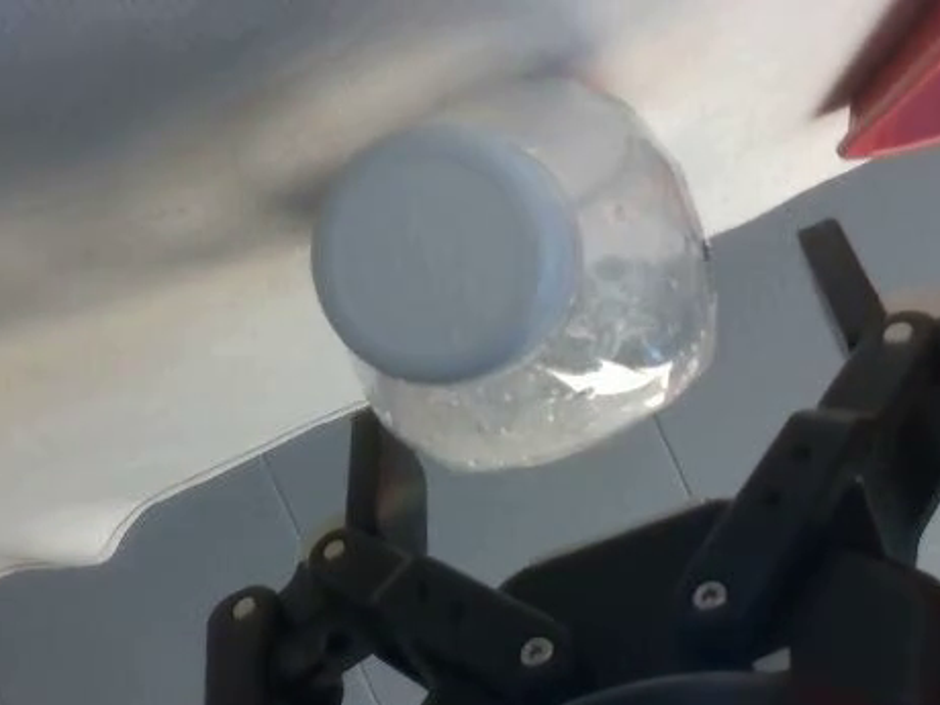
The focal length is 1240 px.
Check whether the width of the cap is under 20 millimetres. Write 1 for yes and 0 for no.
0
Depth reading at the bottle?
149 millimetres.
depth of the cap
150 millimetres.
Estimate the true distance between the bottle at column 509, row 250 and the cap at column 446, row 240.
8 millimetres.
